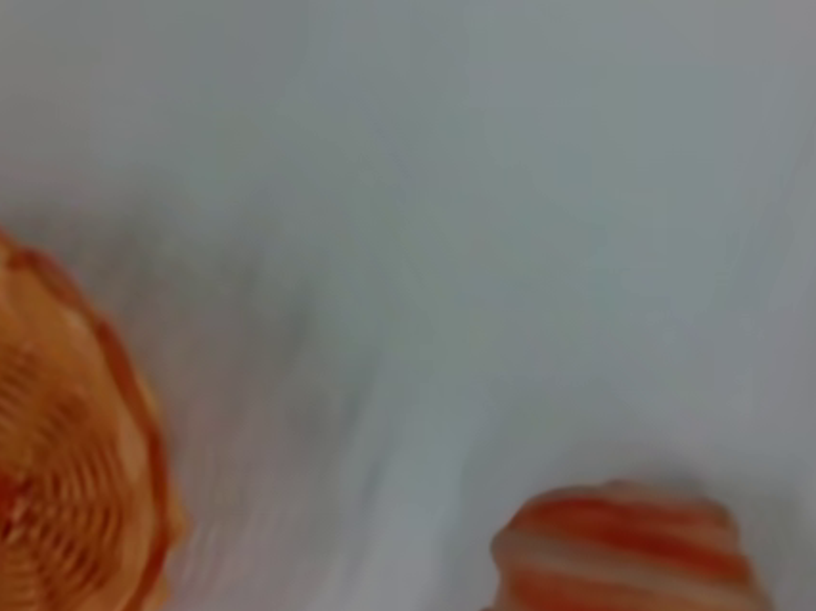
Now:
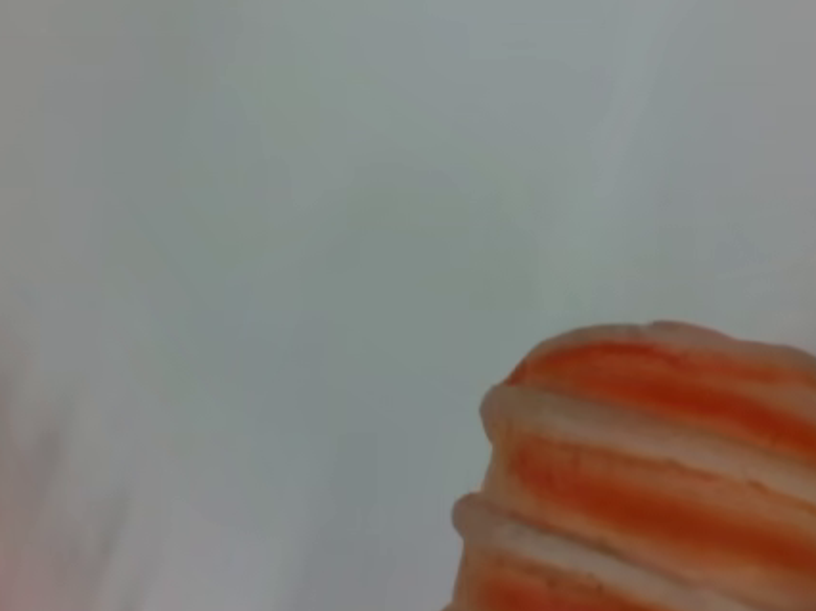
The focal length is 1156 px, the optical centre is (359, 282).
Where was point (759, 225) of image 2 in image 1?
out of view
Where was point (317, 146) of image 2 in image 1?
[557, 36]
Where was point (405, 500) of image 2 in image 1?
[642, 387]
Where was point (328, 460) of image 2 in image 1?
[565, 345]
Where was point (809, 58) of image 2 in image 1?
out of view
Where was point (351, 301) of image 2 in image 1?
[590, 192]
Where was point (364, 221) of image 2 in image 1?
[605, 112]
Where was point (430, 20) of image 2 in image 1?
out of view
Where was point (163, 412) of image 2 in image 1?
[403, 293]
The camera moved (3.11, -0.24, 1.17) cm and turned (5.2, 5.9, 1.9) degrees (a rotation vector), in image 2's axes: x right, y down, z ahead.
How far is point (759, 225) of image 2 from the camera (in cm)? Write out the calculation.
Same point in image 1: out of view, so can't triangulate
Depth by eye ≈ 29.0 cm
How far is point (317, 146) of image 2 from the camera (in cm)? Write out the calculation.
Same point in image 1: (557, 36)
Lens distortion: small
Without the rotation = (557, 36) rotated by (-5.2, -5.9, -1.9) degrees = (428, 142)
Disparity in x = 428 - 317 = 111 px
Pixels from centre = 428 - 359 = 69 px
Depth = (focal length * move right - pixels from centre * move ahead) / disparity = (1156 * 3.11 - 69 * 1.17) / 111 = (3595.16 - 80.73) / 111 = 3514.43 / 111 = 31.7 cm
